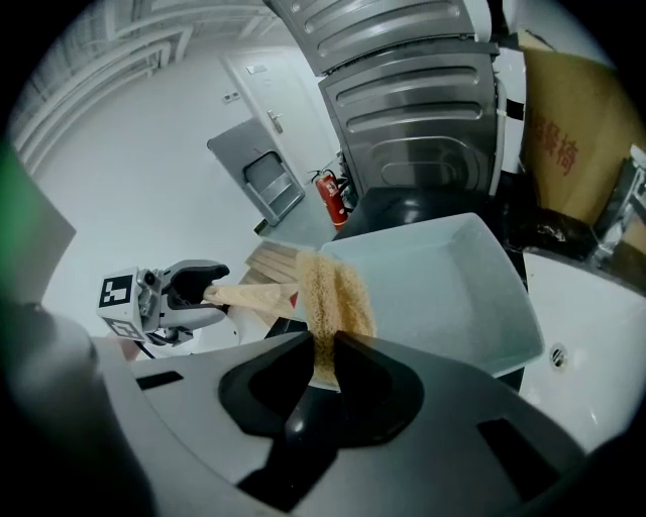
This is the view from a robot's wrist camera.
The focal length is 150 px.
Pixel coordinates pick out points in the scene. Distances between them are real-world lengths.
Going straight from the spot at (284, 160) to the spot at (299, 116) covers 0.90 m.
Going straight from the spot at (299, 132) to the spot at (209, 191) covers 1.49 m.
Going straight from the spot at (225, 228) to the spot at (446, 198) covers 1.79 m.
The estimated depth of the spot at (299, 132) from the camera is 1.82 m.
From the look of it, the spot at (284, 160) is 1.59 m from the camera.
